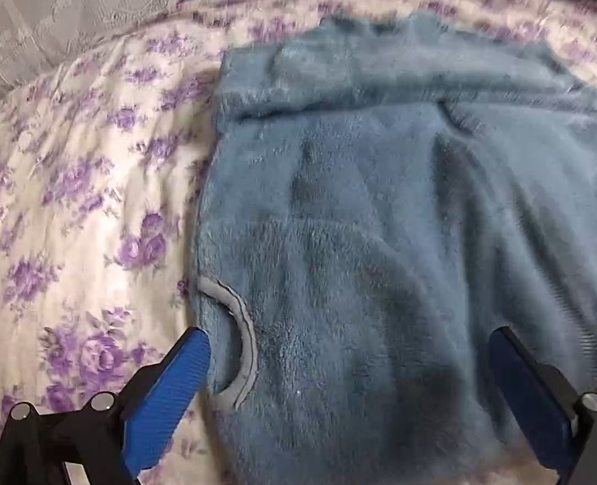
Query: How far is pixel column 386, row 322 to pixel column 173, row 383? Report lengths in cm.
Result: 8.6 cm
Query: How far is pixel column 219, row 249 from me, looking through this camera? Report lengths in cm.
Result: 17.2 cm
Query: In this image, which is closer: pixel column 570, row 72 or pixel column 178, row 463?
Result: Pixel column 178, row 463
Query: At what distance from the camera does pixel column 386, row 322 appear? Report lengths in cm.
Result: 13.4 cm
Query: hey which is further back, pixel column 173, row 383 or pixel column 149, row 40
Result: Pixel column 149, row 40
